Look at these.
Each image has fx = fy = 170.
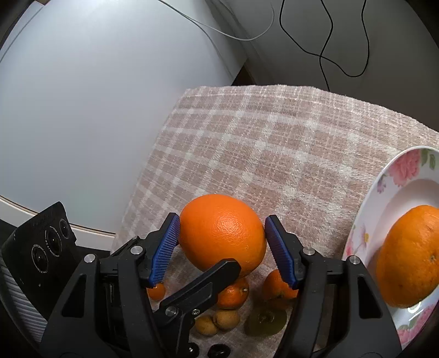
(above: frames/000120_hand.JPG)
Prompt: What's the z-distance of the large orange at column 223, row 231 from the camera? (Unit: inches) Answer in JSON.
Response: {"answer_in": 4}

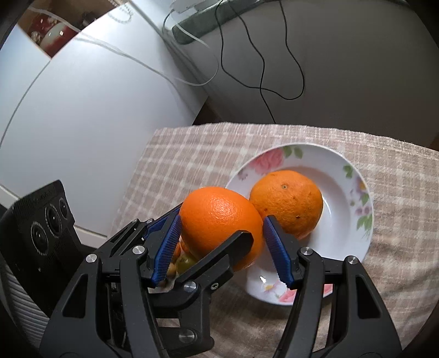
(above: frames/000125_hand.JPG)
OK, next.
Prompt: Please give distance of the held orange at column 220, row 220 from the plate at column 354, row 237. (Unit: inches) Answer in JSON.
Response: {"answer_in": 5}

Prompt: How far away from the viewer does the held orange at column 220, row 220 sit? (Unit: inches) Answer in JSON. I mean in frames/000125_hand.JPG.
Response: {"answer_in": 4}

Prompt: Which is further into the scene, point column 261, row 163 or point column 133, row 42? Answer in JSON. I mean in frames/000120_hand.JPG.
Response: {"answer": "point column 133, row 42"}

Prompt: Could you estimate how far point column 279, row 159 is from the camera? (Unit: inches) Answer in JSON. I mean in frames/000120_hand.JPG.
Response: {"answer_in": 7}

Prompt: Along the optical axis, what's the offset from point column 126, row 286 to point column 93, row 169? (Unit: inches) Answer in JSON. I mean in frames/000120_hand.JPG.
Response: {"answer_in": 8}

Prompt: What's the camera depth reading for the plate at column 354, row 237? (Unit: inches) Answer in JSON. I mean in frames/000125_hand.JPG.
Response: {"answer_in": 5}

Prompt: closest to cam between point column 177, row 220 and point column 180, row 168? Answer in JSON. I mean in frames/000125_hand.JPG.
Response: {"answer": "point column 177, row 220"}

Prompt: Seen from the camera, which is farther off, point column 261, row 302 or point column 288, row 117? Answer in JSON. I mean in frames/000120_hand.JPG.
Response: {"answer": "point column 288, row 117"}

